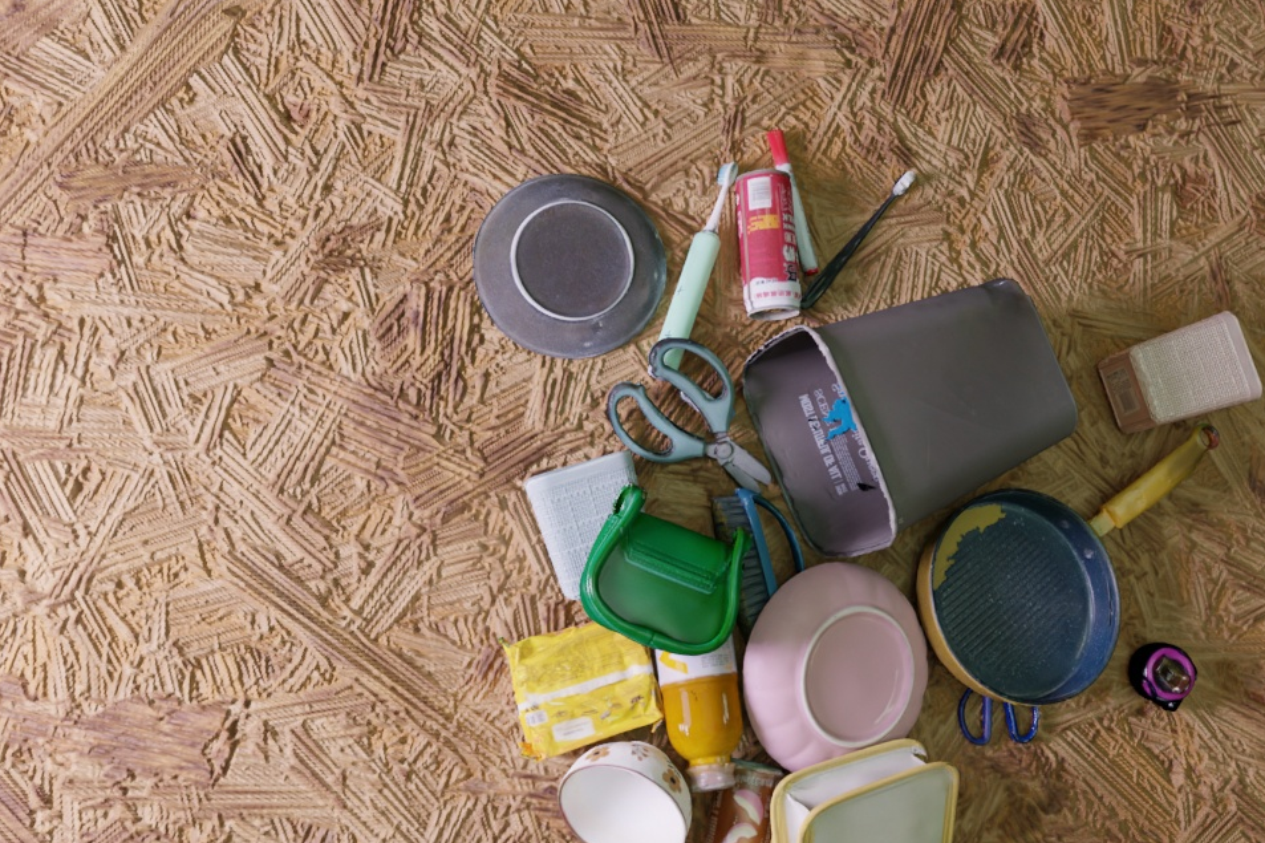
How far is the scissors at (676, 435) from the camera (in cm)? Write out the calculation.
Edge pixels: (610, 390), (770, 482)
Physical span across the line of sight ~ 16.7 cm
Span in pixels = sqrt((770 - 610)**2 + (482 - 390)**2) = 185 px
Focal length ~ 1220 px
Depth = focal length * physical span / span in pixels = 1220 * 16.7 / 185 = 110.1 cm
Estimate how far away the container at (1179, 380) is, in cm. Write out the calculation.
Edge pixels: (1109, 402), (1250, 353)
Physical span across the line of sight ~ 14.4 cm
Span in pixels = sqrt((1250 - 1109)**2 + (402 - 353)**2) = 149 px
Depth = focal length * physical span / span in pixels = 1220 * 14.4 / 149 = 117.9 cm
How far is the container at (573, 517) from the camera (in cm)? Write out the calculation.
Edge pixels: (534, 475), (576, 599)
Physical span across the line of sight ~ 11.4 cm
Span in pixels = sqrt((576 - 534)**2 + (599 - 475)**2) = 131 px
Depth = focal length * physical span / span in pixels = 1220 * 11.4 / 131 = 106.2 cm
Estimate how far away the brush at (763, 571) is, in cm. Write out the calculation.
Edge pixels: (718, 496), (752, 628)
Physical span across the line of sight ~ 12.1 cm
Span in pixels = sqrt((752 - 718)**2 + (628 - 496)**2) = 136 px
Depth = focal length * physical span / span in pixels = 1220 * 12.1 / 136 = 108.5 cm
